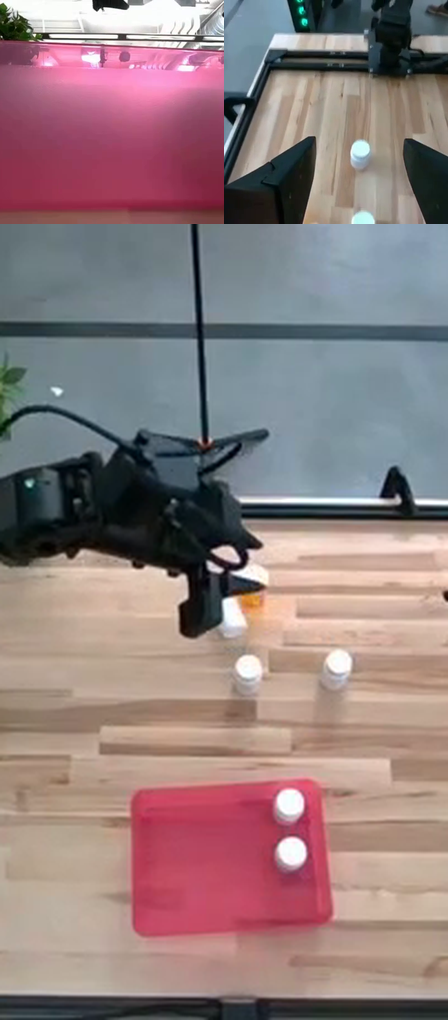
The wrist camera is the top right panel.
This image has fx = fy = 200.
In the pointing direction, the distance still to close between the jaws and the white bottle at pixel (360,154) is twenty-four centimetres.
